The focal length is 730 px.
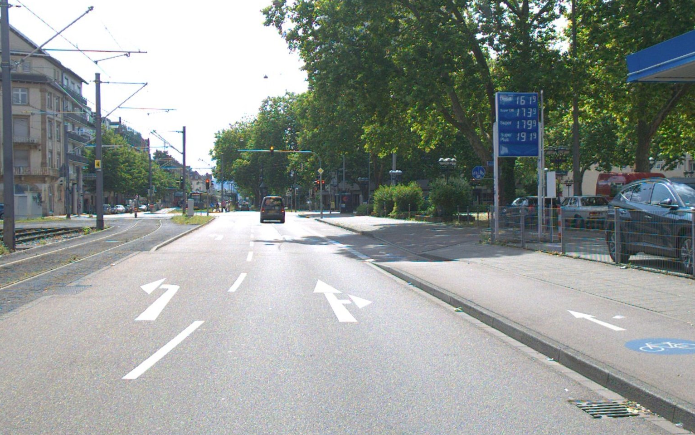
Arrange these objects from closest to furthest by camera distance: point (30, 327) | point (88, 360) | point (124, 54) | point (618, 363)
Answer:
point (618, 363) < point (88, 360) < point (30, 327) < point (124, 54)

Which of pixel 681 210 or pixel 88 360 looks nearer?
pixel 88 360

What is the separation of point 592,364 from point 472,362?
1.10m

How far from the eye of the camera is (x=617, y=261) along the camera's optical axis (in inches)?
556

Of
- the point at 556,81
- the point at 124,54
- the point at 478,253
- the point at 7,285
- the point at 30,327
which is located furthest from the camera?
the point at 556,81

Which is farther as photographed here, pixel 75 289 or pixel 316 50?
pixel 316 50

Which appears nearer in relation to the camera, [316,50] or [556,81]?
[556,81]

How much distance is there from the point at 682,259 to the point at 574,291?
2.49 metres

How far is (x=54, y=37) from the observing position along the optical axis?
882 inches

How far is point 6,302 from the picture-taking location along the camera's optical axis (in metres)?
10.8

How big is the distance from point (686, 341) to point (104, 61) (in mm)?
19879

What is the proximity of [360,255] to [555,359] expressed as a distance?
1309 centimetres

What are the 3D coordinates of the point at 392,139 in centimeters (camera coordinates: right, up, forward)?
(298, 492, 4820)

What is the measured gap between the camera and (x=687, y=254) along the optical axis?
12.2 meters

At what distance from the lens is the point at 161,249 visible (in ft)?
71.9

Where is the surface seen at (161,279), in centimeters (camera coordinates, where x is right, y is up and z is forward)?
(-348, -111, 1374)

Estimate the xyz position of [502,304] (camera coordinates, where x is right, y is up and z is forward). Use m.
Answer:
(2.14, -1.14, 10.15)

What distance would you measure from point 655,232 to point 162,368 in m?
9.47

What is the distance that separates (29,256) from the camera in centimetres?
1940

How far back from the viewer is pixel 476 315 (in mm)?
9895

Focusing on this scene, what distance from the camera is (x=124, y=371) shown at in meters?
6.55

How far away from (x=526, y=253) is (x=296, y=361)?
11.2m

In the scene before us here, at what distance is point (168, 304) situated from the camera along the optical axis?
10.7 m
